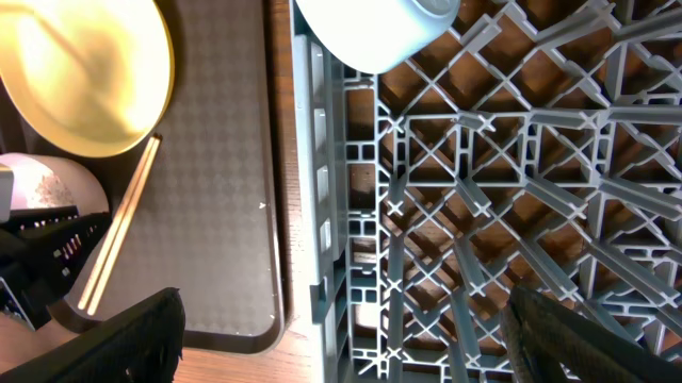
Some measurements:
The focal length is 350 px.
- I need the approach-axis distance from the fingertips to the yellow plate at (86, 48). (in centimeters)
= 28.0
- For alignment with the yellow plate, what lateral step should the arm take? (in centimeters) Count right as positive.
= -24.1
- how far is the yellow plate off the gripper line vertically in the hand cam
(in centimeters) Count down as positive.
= -5.9
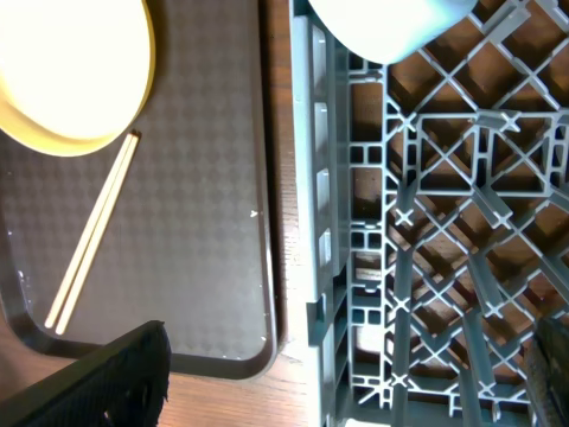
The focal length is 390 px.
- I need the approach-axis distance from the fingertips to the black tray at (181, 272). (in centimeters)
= 23.2
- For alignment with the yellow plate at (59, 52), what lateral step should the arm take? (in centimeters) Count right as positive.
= -24.1
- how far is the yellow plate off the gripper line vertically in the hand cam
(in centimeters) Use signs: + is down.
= -6.0
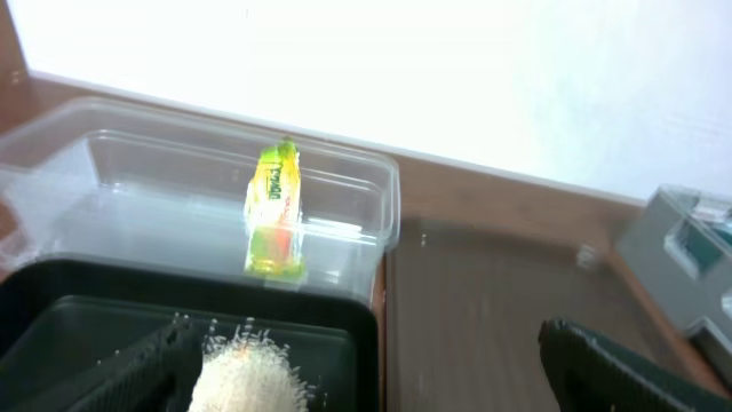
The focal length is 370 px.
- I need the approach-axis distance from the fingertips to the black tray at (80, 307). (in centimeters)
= 15.9
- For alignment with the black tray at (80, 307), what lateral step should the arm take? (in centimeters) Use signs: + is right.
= -23.2
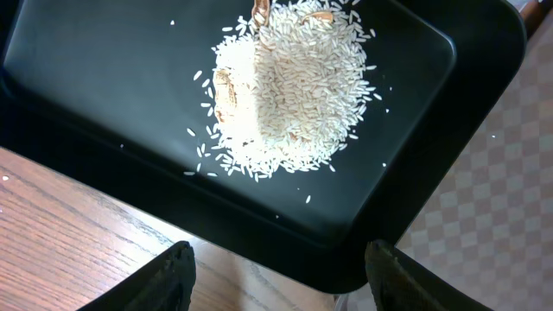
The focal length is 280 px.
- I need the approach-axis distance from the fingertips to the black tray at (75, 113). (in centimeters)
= 10.1
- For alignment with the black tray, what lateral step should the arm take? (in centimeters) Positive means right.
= -12.9
